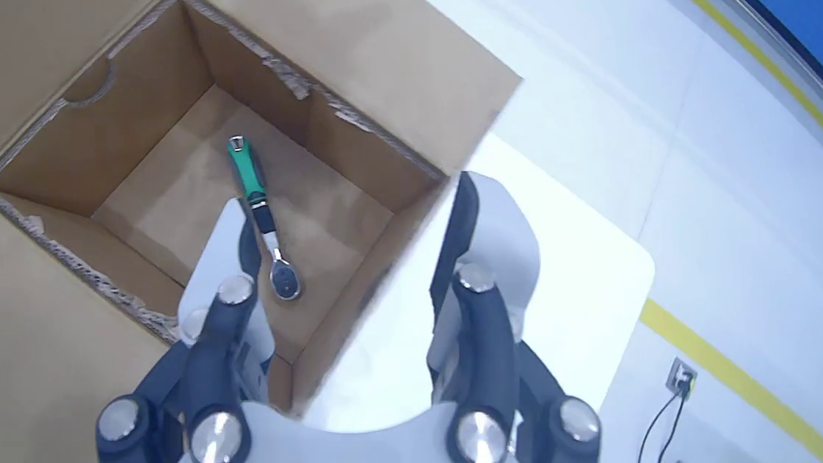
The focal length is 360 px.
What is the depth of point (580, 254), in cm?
49.1
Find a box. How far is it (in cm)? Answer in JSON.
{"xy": [87, 89], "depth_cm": 28.4}
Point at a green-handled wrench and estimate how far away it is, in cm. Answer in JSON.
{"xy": [283, 278], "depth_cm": 39.2}
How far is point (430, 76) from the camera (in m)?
0.314
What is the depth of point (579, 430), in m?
0.069
